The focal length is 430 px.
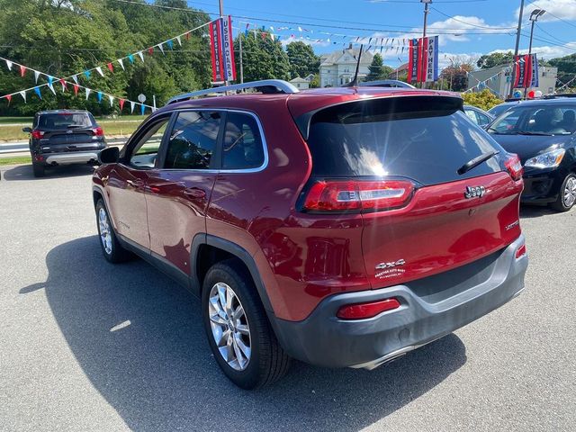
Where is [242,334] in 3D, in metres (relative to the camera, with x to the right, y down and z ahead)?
(-0.28, 0.74, 2.67)

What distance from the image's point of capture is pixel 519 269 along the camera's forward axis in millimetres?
2771

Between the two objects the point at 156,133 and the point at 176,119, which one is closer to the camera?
the point at 176,119

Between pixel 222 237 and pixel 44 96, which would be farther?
pixel 44 96

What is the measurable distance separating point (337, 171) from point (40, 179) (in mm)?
11981

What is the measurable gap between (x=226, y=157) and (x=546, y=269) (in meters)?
3.66

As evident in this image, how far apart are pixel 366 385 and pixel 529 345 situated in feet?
4.28

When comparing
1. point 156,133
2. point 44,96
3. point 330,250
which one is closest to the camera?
point 330,250

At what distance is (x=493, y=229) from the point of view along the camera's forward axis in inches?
103

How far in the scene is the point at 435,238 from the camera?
7.55 feet

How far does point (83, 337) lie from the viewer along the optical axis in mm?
3396

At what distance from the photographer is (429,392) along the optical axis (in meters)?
2.61

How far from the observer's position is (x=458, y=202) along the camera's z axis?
234cm

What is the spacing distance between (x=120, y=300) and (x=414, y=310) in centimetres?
296

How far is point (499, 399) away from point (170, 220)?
100 inches

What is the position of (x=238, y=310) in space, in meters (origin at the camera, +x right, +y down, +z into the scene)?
(-0.31, 0.59, 2.66)

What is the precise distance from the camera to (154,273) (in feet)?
15.6

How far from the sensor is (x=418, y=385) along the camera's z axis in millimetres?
2682

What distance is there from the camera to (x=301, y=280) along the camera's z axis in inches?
84.0

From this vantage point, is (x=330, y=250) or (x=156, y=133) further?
(x=156, y=133)

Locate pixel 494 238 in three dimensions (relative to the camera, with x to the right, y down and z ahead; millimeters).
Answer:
(1281, 142, 2643)

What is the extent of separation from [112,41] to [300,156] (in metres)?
59.6

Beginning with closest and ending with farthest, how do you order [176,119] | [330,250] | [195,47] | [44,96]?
[330,250] → [176,119] → [44,96] → [195,47]
